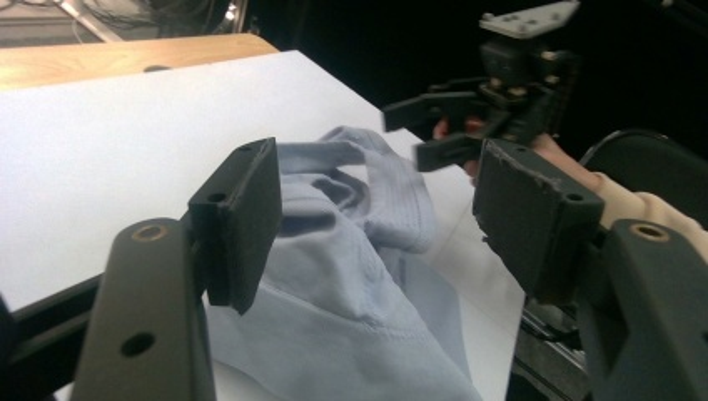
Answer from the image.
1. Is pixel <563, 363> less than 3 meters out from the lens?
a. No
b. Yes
b.
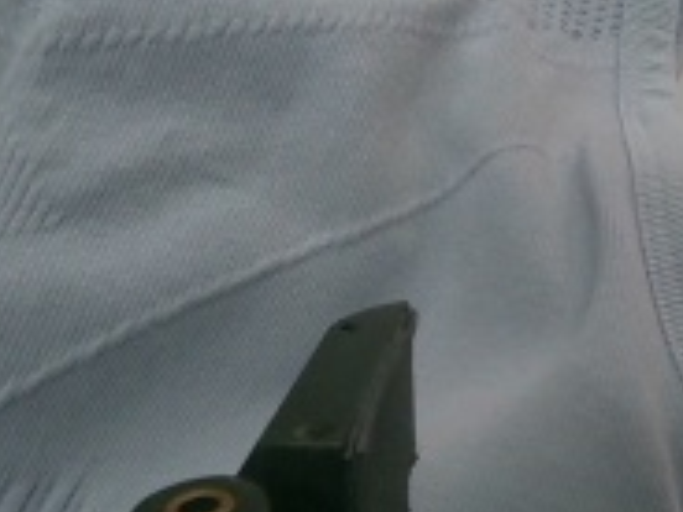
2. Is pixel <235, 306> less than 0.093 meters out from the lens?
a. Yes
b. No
b.
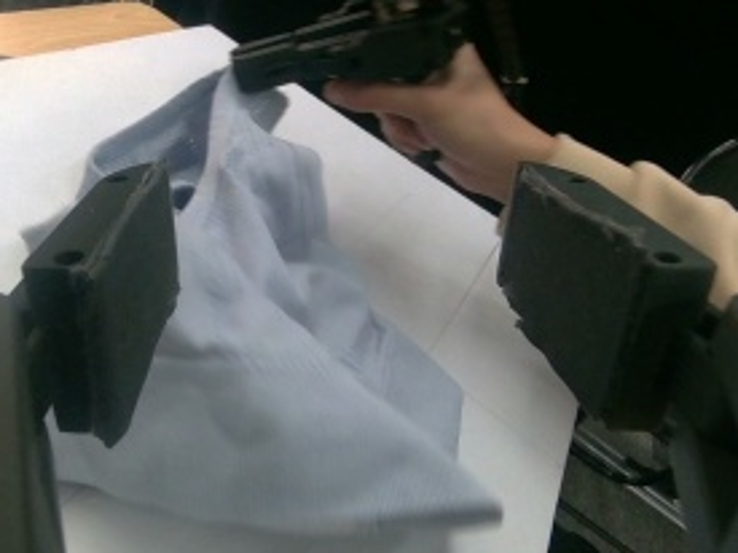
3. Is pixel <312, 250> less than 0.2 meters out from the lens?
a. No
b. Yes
a.
